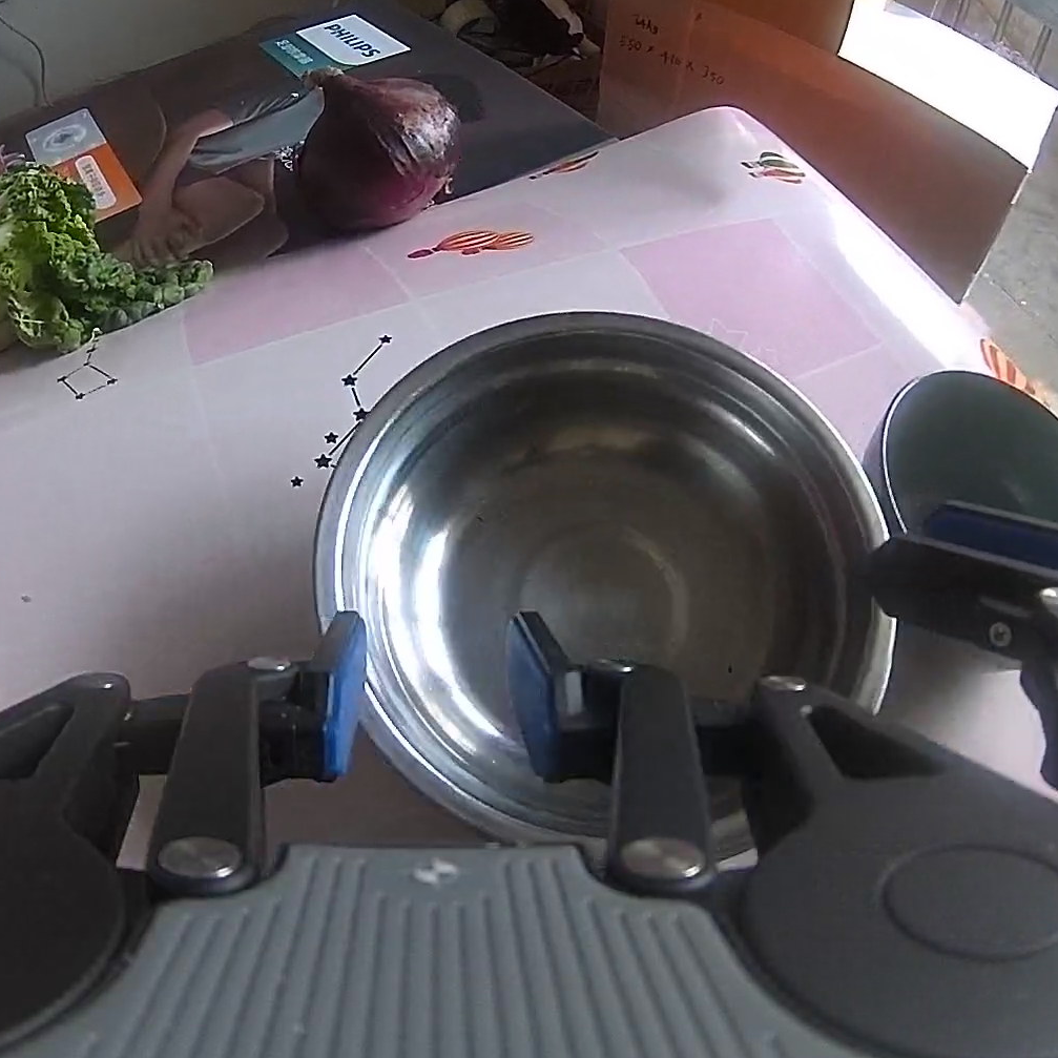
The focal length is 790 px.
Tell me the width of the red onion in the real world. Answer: 0.086 m.
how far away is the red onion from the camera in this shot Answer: 0.398 m.
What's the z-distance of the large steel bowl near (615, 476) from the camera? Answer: 0.255 m.
